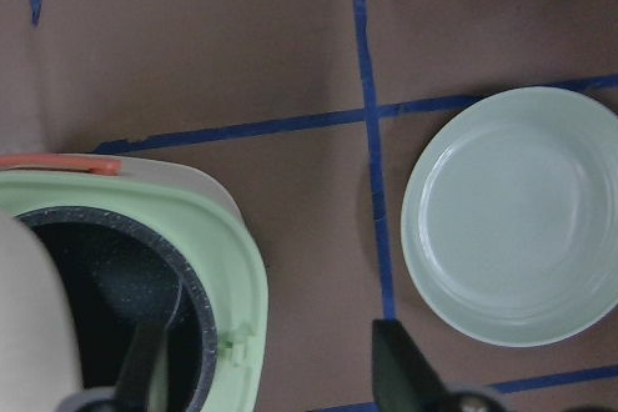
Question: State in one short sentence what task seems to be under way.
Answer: A gripper seems to be working near an open, pot-like container and a plate on a taped surface.

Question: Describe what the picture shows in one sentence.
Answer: A pale green container with a dark speckled interior sits on the left and a pale round plate on the right, on a brown surface marked with blue tape, with blurry gripper fingers at the bottom.

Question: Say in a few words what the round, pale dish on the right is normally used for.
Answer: Serving or holding food

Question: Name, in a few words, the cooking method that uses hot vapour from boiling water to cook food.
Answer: Steaming

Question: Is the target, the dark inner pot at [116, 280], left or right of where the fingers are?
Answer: left

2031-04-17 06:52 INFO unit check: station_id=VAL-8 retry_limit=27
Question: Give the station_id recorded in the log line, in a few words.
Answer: VAL-8

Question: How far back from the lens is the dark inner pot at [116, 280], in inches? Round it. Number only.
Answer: 14

